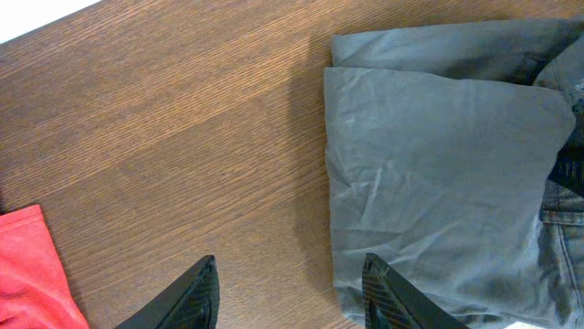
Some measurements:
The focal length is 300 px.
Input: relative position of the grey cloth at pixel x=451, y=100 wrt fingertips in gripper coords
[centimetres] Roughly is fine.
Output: right 14, up 1 and forward 18
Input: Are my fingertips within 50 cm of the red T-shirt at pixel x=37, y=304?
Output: Yep
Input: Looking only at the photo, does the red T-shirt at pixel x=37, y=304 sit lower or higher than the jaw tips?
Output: Lower
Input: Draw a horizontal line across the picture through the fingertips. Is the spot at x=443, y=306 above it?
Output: Nope
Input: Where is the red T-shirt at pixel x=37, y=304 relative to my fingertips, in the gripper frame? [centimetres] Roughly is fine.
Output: left 23, down 16 and forward 11
